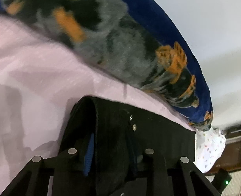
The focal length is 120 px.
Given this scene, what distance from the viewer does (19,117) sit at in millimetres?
67

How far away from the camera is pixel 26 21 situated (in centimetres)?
6.4

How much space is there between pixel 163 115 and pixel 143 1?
0.759 ft

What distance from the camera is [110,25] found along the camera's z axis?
0.09m

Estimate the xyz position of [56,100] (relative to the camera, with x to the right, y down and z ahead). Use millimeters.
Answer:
(-56, 2, 94)

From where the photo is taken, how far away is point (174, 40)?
128 millimetres

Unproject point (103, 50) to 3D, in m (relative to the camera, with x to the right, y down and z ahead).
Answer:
(-0.016, -0.047, 0.111)

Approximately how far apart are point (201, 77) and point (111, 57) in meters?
0.22

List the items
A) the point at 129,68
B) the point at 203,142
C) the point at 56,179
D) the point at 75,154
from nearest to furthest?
the point at 56,179 → the point at 75,154 → the point at 129,68 → the point at 203,142

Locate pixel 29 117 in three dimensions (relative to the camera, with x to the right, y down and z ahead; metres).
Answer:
(-0.071, 0.016, 0.073)

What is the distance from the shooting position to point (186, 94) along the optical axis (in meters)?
0.21

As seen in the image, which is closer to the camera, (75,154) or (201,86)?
(75,154)

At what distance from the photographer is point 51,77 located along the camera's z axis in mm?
92

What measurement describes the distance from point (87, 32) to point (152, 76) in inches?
4.00

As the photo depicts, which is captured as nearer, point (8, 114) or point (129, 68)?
point (8, 114)

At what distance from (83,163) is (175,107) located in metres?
0.28

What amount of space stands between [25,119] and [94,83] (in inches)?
3.24

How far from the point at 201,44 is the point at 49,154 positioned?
397 millimetres

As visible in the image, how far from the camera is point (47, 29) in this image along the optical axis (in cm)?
7.8

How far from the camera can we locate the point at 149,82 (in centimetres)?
16.9

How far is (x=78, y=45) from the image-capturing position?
10.1 cm

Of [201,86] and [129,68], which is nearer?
[129,68]

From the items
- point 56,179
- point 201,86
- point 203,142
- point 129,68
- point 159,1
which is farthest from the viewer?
point 203,142
